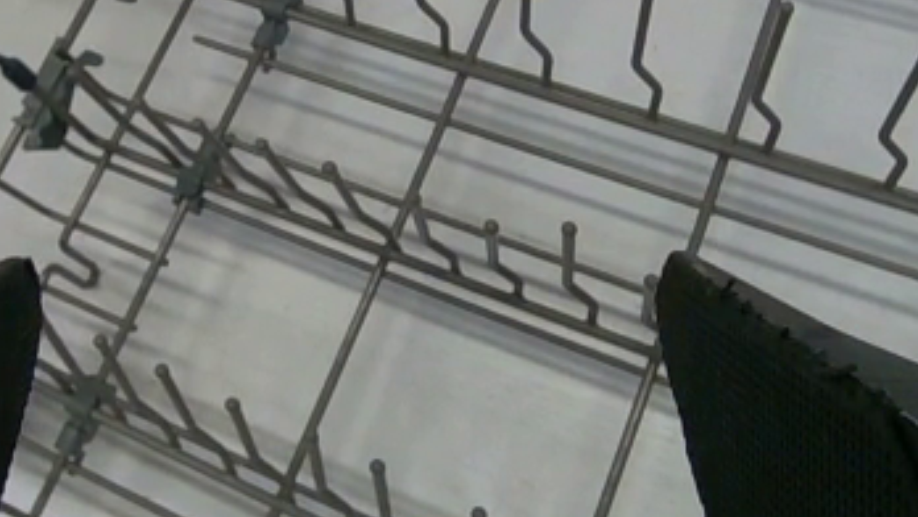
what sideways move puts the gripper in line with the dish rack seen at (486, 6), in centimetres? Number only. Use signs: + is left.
-5.8
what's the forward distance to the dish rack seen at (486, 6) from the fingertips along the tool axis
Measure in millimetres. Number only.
258
